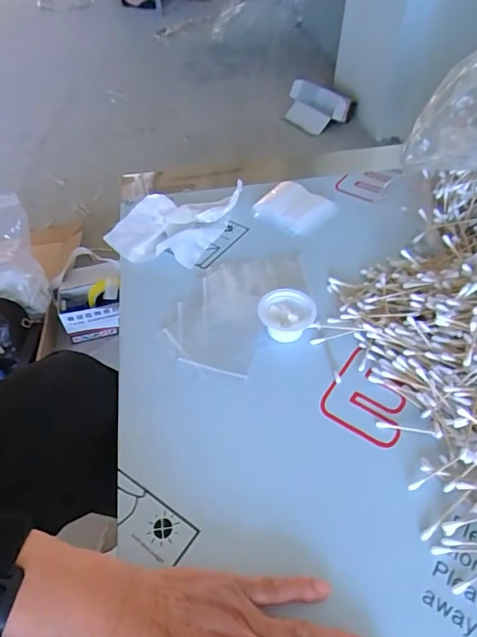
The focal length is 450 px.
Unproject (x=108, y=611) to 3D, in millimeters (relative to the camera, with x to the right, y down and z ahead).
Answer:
(-73, 164, 250)

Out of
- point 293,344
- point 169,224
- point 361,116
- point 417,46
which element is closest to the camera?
point 293,344

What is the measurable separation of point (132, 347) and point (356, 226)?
0.997 feet

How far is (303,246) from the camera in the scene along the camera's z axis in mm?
533

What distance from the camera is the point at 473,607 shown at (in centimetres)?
29.2

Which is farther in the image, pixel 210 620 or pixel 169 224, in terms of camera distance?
pixel 169 224

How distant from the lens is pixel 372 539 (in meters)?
0.322

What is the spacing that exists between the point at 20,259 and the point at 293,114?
4.001ft

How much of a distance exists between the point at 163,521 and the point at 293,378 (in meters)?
0.165

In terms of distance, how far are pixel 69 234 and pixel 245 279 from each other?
2.910 feet

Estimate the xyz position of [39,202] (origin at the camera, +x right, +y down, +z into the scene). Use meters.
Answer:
(-0.640, -0.373, 1.446)

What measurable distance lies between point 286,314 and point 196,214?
19.5 centimetres

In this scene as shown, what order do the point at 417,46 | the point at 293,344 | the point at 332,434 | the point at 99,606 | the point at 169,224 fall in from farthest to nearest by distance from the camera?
the point at 417,46 → the point at 169,224 → the point at 293,344 → the point at 332,434 → the point at 99,606

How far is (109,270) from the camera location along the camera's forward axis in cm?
105.5

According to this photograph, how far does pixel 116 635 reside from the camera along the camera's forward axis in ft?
0.805

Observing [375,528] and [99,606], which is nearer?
[99,606]

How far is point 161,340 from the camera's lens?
1.442 ft

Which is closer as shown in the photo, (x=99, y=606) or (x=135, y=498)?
(x=99, y=606)

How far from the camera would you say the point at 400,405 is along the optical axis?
1.281 feet

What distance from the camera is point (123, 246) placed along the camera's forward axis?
519mm

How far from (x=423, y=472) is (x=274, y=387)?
0.138 meters

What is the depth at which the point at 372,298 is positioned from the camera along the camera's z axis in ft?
1.482

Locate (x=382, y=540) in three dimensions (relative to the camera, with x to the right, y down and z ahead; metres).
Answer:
(0.104, 0.159, 0.320)
